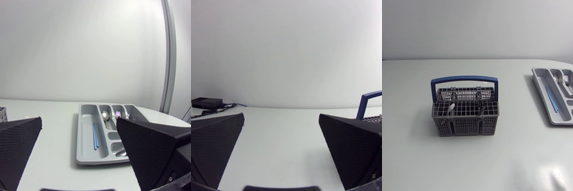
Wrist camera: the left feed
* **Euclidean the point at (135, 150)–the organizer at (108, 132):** 30 centimetres
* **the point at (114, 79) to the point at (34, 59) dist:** 56 centimetres
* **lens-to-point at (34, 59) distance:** 69 centimetres
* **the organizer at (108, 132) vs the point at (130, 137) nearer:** The point at (130, 137)
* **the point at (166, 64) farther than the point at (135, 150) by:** 55 centimetres
